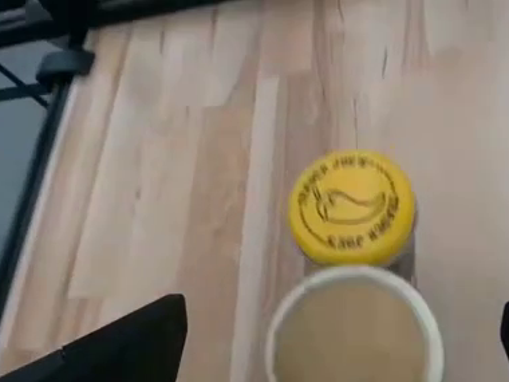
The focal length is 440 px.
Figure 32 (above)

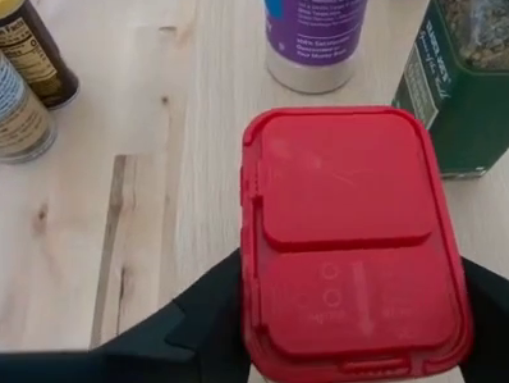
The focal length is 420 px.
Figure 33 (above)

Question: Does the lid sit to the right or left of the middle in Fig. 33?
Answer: Right

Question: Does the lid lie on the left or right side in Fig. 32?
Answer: Right

